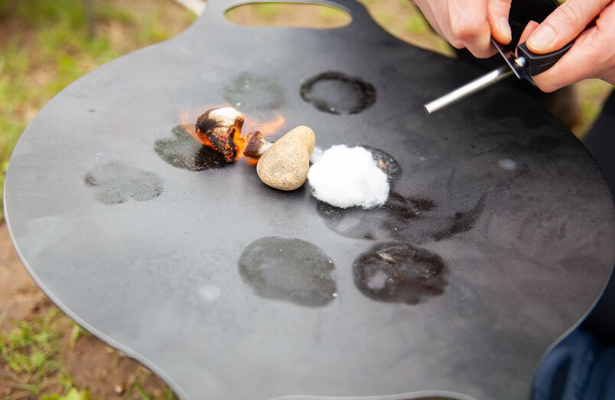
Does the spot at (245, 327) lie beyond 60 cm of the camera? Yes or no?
No.
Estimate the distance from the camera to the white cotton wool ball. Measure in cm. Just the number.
45.6
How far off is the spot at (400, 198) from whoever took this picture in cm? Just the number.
47.4
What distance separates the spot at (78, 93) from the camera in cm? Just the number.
50.7
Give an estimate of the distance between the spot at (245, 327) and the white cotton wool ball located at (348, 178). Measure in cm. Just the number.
11.7
